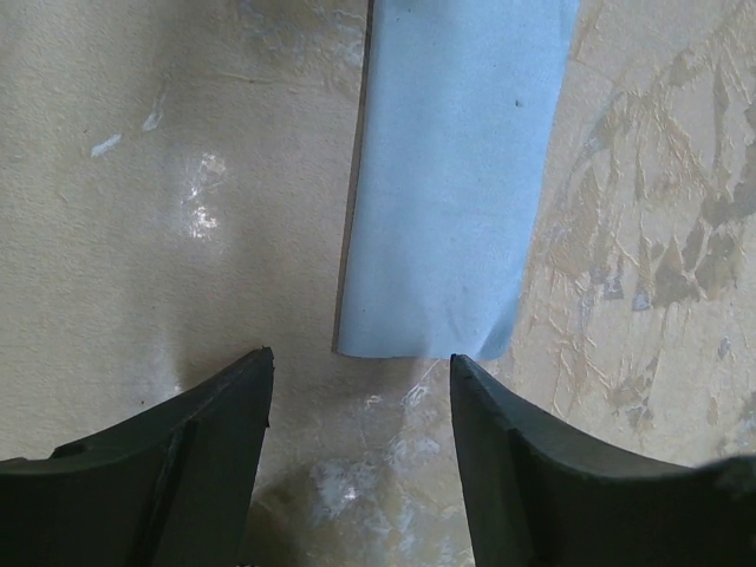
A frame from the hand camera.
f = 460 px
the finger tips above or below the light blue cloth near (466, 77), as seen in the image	Below
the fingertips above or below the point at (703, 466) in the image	Above
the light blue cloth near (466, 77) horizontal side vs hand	Right
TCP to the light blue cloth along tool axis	0.08 m
